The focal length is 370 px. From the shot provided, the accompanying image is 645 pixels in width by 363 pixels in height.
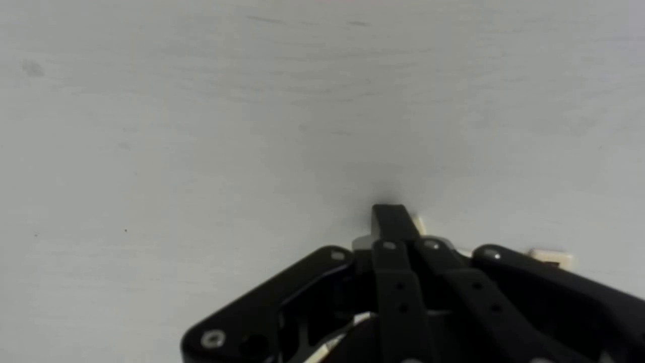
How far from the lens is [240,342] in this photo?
8.5 cm

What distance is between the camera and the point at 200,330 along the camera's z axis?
8.8cm

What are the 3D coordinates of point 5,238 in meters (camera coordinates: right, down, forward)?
(-0.161, 0.027, 0.187)

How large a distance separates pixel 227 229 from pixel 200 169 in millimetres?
32

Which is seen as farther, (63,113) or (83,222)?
(83,222)

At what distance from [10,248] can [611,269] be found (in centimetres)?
30.3

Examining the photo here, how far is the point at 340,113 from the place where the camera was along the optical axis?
157 mm

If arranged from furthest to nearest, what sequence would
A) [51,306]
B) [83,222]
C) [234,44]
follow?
[51,306] > [83,222] > [234,44]

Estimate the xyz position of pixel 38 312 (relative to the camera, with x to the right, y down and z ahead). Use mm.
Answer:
(-159, 71, 205)

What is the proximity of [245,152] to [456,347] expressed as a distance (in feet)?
0.380

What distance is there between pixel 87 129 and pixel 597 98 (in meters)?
0.217

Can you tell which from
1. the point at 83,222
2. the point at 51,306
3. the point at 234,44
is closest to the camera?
the point at 234,44

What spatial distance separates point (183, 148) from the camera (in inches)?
6.49

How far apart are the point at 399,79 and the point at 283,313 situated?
0.103 m

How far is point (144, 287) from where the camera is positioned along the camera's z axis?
7.70 inches

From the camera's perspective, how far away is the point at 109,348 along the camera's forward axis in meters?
0.214

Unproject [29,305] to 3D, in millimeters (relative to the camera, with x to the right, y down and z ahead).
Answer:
(-162, 67, 203)

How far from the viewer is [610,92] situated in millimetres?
151

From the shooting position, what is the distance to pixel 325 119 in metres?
0.158

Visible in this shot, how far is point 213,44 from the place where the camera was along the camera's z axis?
148 millimetres

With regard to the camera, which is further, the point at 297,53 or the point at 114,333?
the point at 114,333

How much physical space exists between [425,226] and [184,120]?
12.0 centimetres
